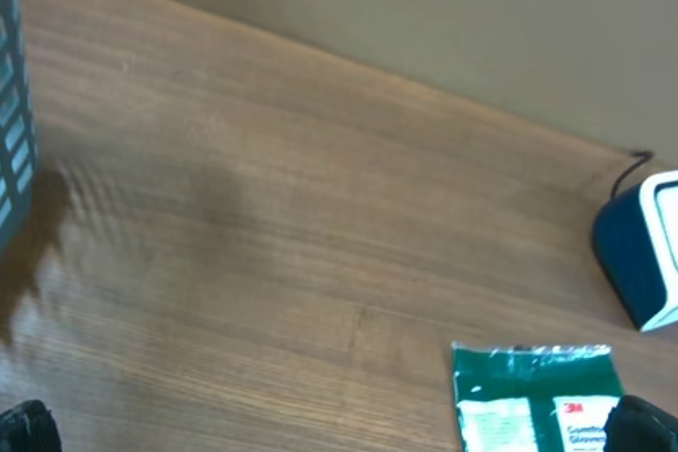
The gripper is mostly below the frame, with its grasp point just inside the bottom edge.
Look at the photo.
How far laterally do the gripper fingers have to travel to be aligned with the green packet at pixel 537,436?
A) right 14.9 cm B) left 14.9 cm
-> A
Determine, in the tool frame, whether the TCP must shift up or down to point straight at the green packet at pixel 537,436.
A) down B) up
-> A
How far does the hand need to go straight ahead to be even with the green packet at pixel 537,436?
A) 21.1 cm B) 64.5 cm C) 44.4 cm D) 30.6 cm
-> A
